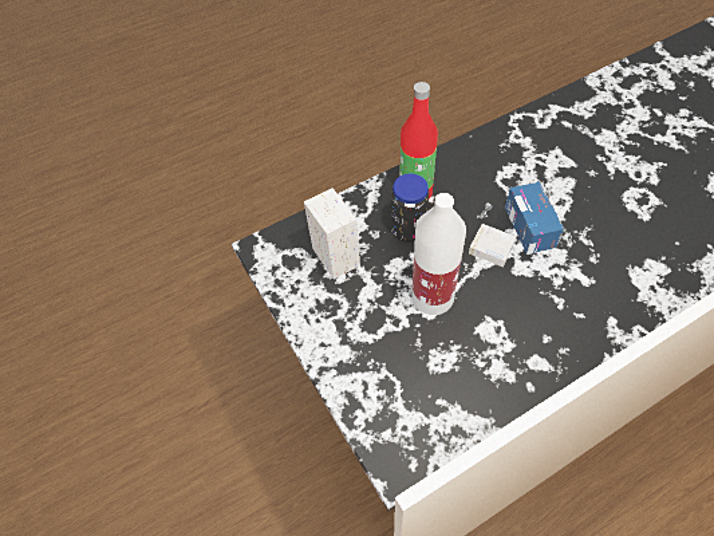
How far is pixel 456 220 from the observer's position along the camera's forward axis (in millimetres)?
1011

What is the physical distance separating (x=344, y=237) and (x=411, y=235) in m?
0.18

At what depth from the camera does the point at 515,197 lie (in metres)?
1.29

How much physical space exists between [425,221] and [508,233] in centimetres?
33.7

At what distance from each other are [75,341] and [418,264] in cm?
141.0

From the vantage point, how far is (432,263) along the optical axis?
106.4 centimetres

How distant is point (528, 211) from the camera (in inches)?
49.79

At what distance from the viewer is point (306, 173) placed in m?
2.38

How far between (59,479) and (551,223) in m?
1.55

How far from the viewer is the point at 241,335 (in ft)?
6.57

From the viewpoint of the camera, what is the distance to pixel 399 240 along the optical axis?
1.32 m

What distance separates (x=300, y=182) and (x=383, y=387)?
4.464 ft

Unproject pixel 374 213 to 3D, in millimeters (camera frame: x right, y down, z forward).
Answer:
(40, -123, 1368)

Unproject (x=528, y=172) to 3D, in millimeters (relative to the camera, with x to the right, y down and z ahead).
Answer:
(405, -226, 1415)

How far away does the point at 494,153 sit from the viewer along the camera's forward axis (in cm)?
145.1

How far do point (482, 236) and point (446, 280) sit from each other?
22.3 centimetres

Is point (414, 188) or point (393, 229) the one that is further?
point (393, 229)

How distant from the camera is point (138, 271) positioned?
2162 millimetres

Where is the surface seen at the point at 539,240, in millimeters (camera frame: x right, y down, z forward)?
(382, -58, 1250)
